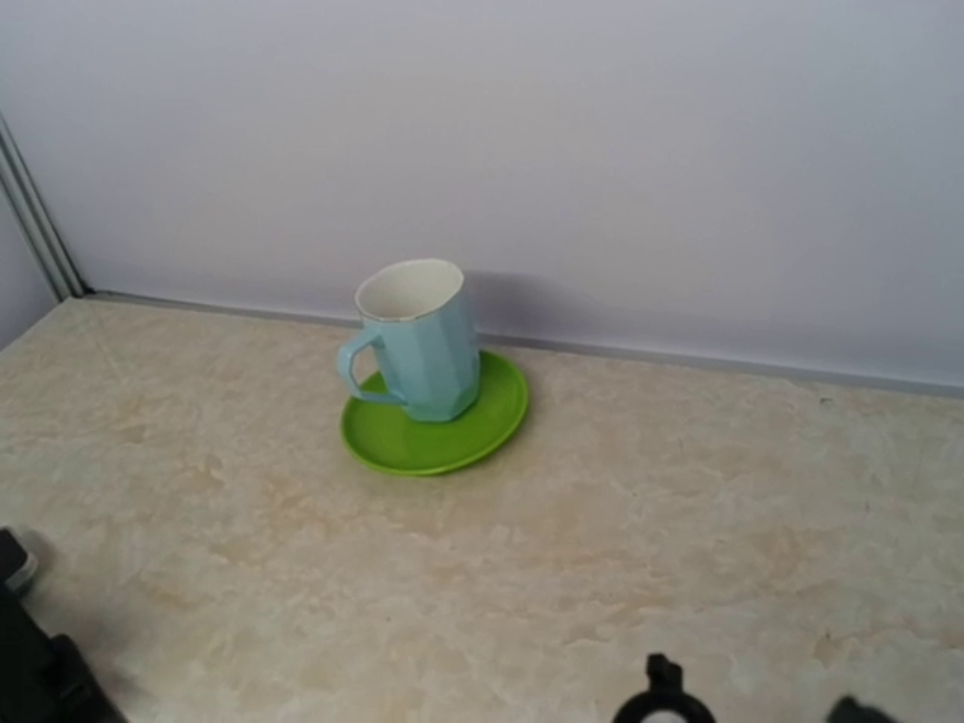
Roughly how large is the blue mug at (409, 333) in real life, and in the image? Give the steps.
True size ≈ 12.0 cm
Edge pixels: (409, 261), (409, 416)
Apparent size = 416 - 261 = 155 px
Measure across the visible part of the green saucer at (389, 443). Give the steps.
True size ≈ 14.5 cm
Edge pixels: (351, 452), (528, 389)
Apparent size = sqrt((528 - 351)^2 + (452 - 389)^2) = 188 px
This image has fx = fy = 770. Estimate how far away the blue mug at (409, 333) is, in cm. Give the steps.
Depth = focal length * true size / apparent size = 770 * 12.0 / 155 = 59.6 cm
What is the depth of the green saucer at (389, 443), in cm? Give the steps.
Depth = focal length * true size / apparent size = 770 * 14.5 / 188 = 59.4 cm
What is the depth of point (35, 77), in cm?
77.1
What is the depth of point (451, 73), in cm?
57.4
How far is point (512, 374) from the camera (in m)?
0.621
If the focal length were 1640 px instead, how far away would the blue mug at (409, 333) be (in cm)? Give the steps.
Depth = focal length * true size / apparent size = 1640 * 12.0 / 155 = 127.0 cm
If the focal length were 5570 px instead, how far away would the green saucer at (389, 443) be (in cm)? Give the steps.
Depth = focal length * true size / apparent size = 5570 * 14.5 / 188 = 429.6 cm
